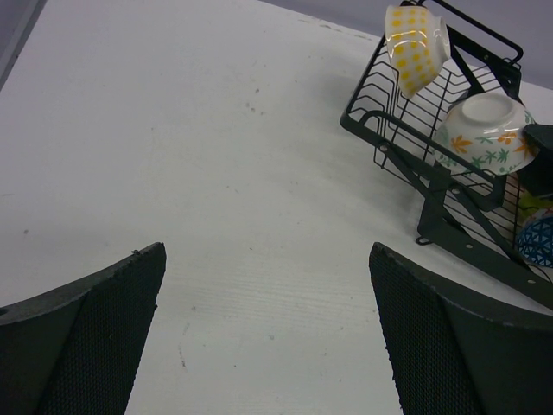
Taking depth into account, the spot at (397, 147) and the spot at (352, 40) are 350 millimeters apart.
The offset in depth of the spot at (352, 40) relative to the spot at (392, 44) is 218 millimeters.
The spot at (198, 239) lies at roughly 397 millimeters from the camera.
When the spot at (457, 116) and the spot at (405, 335) are compared by distance to the camera, the closer is the spot at (405, 335).
From the spot at (457, 116) to the spot at (198, 239) it is 348 millimeters.
The distance from the camera to the spot at (397, 147) comes out to 372 millimeters.
